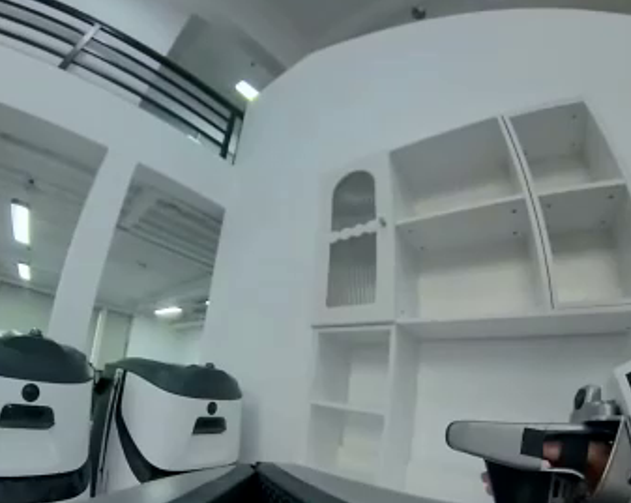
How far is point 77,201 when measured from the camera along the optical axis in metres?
2.511

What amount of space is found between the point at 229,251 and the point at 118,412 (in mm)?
1360

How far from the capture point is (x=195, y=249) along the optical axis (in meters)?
3.492

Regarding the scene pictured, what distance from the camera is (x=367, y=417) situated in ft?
3.065

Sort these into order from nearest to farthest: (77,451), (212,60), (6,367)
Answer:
(6,367) < (77,451) < (212,60)

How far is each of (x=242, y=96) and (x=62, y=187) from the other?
298.4 centimetres

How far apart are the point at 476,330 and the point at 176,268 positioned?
4.231 meters

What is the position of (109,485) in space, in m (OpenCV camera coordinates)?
(-0.781, 0.891, 0.662)

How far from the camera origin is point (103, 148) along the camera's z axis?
1.614 meters

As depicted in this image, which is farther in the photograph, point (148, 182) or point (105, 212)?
point (148, 182)

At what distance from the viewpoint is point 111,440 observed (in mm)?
771

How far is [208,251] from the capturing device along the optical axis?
3544 mm

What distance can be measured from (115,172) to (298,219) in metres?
1.270

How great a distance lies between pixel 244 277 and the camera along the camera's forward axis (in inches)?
70.21

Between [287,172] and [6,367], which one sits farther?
[287,172]

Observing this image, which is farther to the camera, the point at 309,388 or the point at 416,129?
the point at 416,129

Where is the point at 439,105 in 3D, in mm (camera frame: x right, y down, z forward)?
(613, -726, 1367)

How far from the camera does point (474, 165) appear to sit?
3.483ft

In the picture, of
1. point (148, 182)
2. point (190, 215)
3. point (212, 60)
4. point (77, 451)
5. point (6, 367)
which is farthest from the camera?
point (212, 60)

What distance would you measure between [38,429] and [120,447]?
1.230ft

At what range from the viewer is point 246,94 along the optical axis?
13.440 ft

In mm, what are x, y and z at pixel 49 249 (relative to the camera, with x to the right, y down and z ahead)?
(-4155, -263, 3350)

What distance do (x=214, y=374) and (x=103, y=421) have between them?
566 millimetres
